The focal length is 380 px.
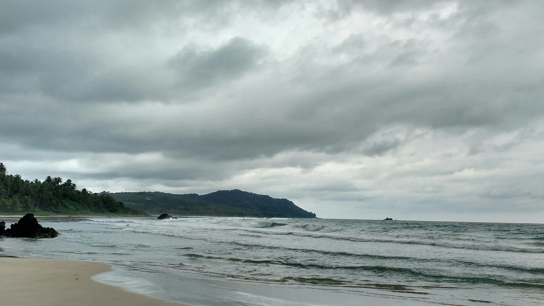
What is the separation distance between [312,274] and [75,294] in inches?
336

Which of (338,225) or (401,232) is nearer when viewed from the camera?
(401,232)

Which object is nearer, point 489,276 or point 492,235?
point 489,276

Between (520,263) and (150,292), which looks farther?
(520,263)

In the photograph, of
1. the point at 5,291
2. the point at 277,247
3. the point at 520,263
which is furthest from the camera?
the point at 277,247

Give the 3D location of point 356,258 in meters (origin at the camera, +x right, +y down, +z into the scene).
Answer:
(3.98, 5.09, 18.61)

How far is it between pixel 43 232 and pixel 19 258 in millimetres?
15990

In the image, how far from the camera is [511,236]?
38.0m

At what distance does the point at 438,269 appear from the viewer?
51.6 feet

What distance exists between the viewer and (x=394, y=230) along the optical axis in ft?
163

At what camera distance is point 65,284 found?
8.83 meters

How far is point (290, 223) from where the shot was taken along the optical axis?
67.6 m

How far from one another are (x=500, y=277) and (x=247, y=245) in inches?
571

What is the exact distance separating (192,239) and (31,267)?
19.0 meters

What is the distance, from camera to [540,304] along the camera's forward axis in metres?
9.95

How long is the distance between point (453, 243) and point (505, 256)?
8.73 metres

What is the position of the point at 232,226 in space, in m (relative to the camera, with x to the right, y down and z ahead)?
(-5.92, 10.96, 56.25)

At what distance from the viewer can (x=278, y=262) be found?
56.2 ft

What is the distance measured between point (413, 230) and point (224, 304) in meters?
47.6

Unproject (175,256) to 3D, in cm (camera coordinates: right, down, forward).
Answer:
(-482, 514, 1850)

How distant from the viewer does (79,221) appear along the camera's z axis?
238 feet

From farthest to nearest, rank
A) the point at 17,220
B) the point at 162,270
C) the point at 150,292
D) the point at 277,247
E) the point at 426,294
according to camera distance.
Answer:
the point at 17,220
the point at 277,247
the point at 162,270
the point at 426,294
the point at 150,292

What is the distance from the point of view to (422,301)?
9831 millimetres
